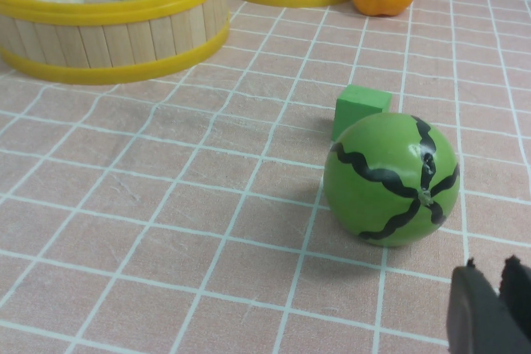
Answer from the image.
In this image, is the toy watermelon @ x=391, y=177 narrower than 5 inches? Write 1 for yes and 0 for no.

1

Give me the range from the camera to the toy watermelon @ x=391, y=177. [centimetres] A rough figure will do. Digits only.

23

